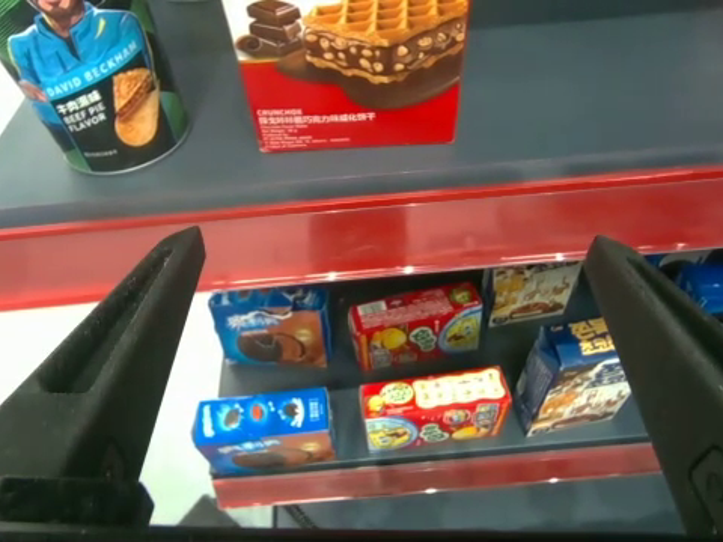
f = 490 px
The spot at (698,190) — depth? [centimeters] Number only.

22.5

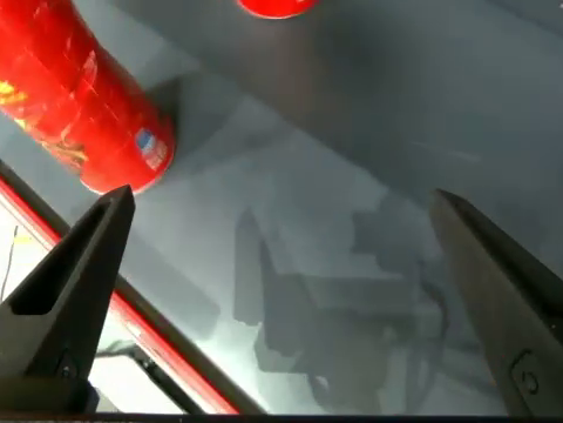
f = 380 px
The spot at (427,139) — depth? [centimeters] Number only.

24.5

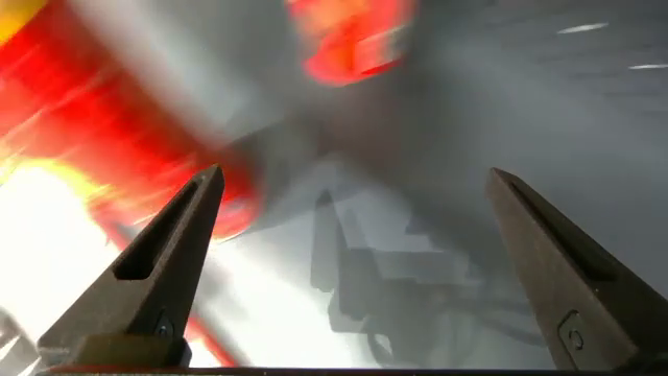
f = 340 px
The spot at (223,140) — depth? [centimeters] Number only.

26.8

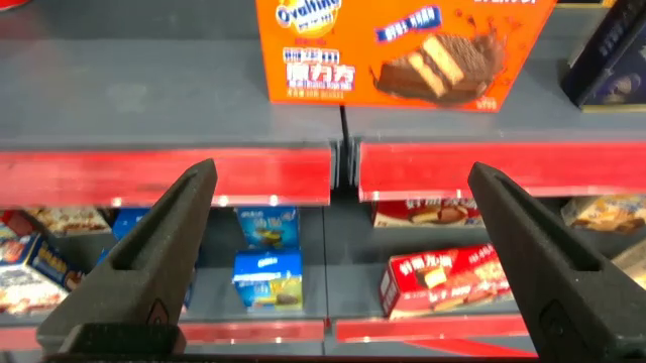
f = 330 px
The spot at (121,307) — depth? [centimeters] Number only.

6.6

